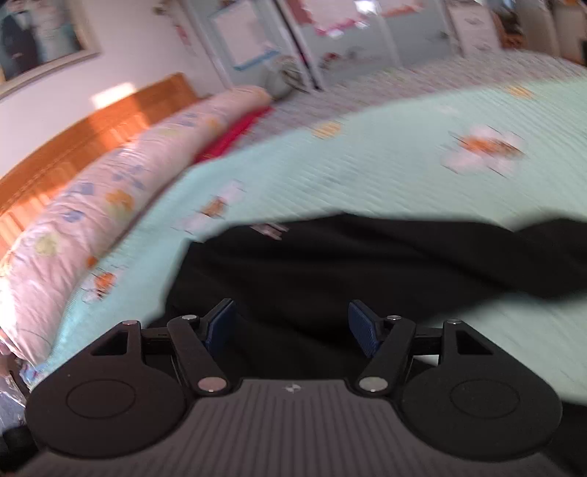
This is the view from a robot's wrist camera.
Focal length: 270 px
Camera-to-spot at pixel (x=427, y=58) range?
166.9 cm
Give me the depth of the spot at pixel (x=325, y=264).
28.9 cm
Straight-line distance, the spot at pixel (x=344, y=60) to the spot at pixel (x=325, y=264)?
220.4 cm
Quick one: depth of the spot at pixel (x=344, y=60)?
186.1 cm
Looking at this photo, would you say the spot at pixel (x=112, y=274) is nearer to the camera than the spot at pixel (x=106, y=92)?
yep
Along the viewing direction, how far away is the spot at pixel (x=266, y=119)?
124.5 cm
